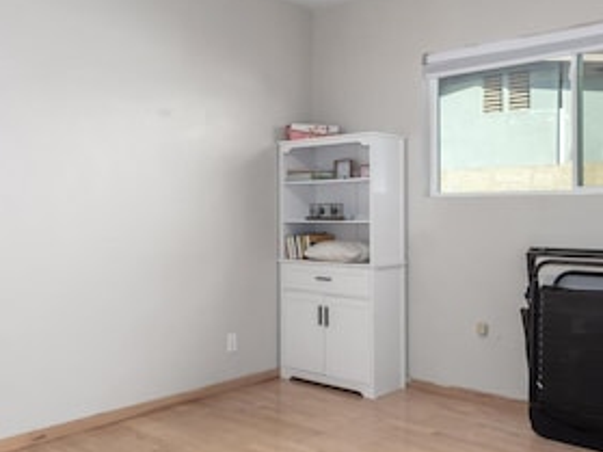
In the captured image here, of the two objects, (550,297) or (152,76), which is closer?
(550,297)

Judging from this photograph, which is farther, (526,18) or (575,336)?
(526,18)

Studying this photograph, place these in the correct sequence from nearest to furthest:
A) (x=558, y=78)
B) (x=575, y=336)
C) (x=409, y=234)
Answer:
(x=575, y=336) → (x=558, y=78) → (x=409, y=234)

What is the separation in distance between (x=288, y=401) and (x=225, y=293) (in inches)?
31.5

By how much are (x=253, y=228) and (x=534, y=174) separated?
1.87m

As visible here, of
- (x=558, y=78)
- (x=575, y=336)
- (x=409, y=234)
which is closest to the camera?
(x=575, y=336)

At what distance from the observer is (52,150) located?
3330mm

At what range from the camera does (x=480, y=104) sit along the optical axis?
3.89 m

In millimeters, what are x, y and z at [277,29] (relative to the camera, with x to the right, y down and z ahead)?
(-158, -1417, 4483)

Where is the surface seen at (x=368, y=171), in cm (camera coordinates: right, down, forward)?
(44, -35, 400)

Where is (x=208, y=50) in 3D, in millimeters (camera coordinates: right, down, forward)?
(-583, -1129, 4044)

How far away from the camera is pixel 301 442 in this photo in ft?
10.4

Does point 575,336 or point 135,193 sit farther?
point 135,193

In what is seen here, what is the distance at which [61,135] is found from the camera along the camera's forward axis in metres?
3.36

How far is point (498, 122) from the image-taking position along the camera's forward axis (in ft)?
12.5

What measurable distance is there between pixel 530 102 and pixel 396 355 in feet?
5.90

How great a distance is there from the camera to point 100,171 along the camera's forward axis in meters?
3.53

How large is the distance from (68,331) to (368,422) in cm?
167

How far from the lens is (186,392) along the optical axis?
12.9ft

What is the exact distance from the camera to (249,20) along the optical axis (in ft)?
14.1

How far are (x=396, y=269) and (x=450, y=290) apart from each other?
0.38m

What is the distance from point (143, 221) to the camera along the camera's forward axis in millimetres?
3726

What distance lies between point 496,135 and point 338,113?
121 cm
